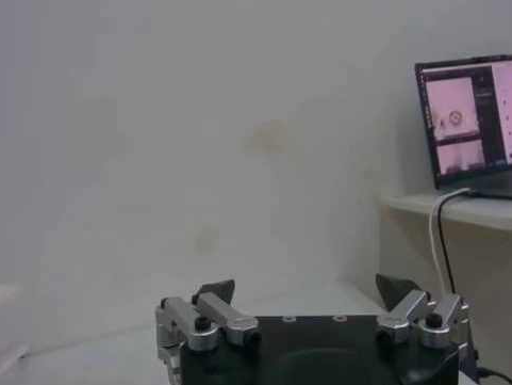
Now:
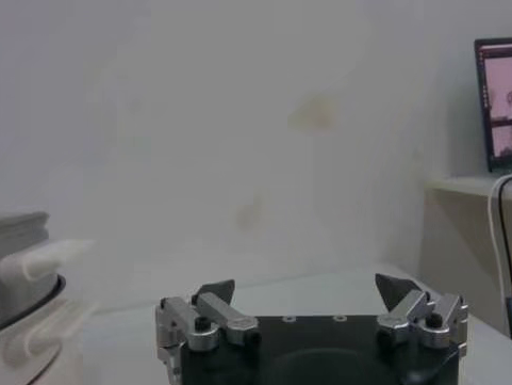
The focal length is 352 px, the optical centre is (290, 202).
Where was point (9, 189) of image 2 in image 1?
out of view
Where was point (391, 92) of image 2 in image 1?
[340, 115]
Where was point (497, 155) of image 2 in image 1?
[443, 172]
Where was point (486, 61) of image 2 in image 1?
[428, 83]
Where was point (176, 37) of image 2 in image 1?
[124, 73]
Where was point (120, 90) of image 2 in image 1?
[70, 125]
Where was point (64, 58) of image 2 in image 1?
[11, 96]
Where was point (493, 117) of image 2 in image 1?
[437, 137]
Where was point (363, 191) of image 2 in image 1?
[318, 213]
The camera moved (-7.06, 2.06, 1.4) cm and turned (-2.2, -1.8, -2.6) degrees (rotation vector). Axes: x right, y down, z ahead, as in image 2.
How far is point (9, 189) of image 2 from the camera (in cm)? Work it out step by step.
Same point in image 1: out of view, so can't triangulate
Estimated depth ≈ 61.1 cm
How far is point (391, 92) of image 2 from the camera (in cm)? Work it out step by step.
Same point in image 1: (340, 115)
Lens distortion: small
Corrected for the turn = (340, 115) rotated by (2.2, 1.8, 2.6) degrees = (356, 103)
Disparity in x = 356 − 391 = -35 px
Pixels from centre = 356 − 290 = 66 px
Depth = (focal length × move right − pixels from centre × move ahead) / disparity = (352 × (-7.06) − 66 × 1.4) / (-35) = (-2485.12 − 92.4) / (-35) = -2577.52 / (-35) = 73.6 cm
